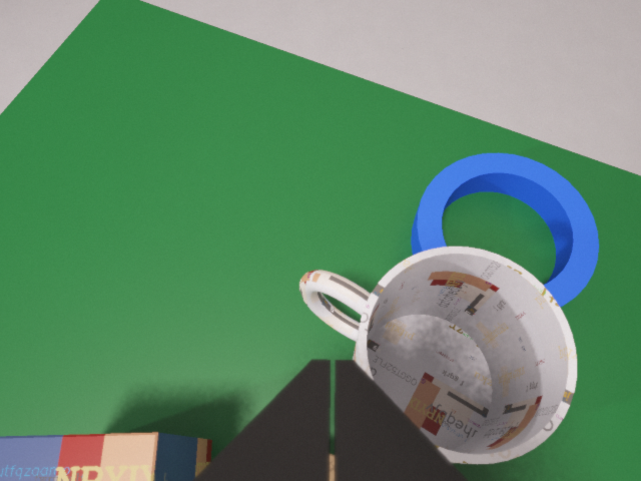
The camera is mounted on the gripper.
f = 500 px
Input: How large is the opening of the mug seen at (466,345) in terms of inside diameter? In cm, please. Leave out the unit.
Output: 7.6
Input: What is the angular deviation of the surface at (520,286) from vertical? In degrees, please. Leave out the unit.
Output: 0
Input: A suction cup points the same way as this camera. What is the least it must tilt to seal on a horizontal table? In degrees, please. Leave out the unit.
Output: 23
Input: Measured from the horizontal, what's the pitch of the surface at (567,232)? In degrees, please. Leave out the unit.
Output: 89
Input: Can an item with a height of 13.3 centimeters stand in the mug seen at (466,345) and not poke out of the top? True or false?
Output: false
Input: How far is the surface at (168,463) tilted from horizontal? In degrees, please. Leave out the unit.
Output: 90
